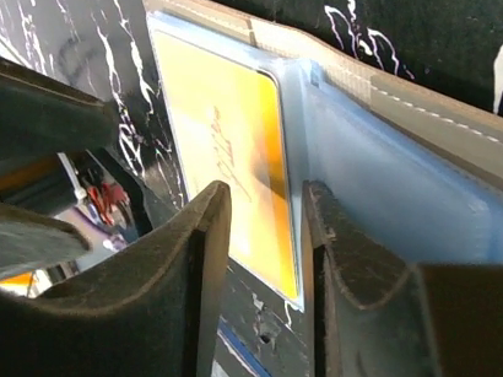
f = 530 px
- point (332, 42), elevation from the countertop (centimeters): 0
